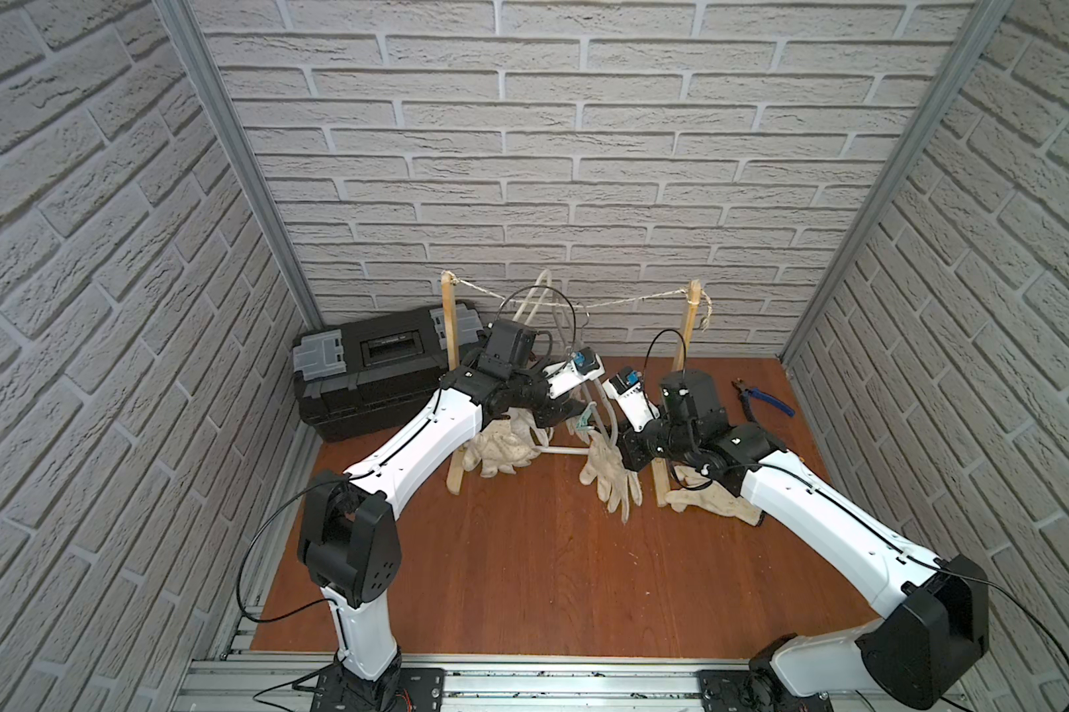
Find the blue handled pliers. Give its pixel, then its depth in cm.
(745, 394), 113.9 cm
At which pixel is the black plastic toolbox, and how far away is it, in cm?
(363, 381), 95.0 cm
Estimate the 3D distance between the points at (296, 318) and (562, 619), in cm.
87.5
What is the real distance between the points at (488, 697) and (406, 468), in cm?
47.8
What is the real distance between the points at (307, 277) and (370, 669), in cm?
83.9
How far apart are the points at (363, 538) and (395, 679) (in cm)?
33.0
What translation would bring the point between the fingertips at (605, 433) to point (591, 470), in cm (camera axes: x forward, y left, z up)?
11.6, 1.1, -7.7
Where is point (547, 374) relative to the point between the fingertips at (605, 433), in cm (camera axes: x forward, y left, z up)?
-5.5, 10.0, 9.7
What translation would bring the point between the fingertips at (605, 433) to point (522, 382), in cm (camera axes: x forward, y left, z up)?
-9.2, 13.8, 8.2
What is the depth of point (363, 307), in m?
1.160
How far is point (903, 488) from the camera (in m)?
0.878
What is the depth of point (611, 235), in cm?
101.5
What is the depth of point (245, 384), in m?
0.906
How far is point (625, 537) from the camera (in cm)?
92.5
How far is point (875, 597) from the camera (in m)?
0.448
